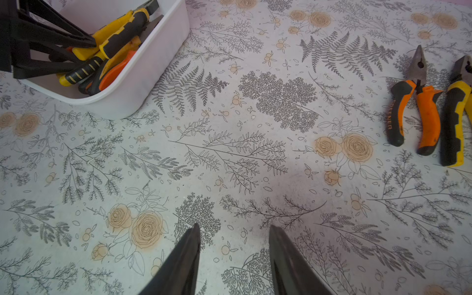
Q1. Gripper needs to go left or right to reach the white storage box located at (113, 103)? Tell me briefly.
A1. Left!

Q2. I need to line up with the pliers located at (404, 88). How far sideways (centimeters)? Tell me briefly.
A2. Something like 23.5 cm to the right.

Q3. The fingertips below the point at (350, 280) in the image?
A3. No.

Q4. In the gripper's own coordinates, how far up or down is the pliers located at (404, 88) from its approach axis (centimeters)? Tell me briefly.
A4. Offset is 5.0 cm up.

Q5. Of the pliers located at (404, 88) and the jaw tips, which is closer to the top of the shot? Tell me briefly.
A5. The pliers located at (404, 88) is nearer the top of the shot than the jaw tips.

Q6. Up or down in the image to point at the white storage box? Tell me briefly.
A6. Go up to aim at the white storage box.

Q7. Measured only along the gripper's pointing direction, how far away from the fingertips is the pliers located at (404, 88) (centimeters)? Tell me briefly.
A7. The pliers located at (404, 88): 17.6 cm.

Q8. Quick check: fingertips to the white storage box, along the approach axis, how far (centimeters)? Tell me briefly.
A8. The white storage box is 14.7 cm ahead.

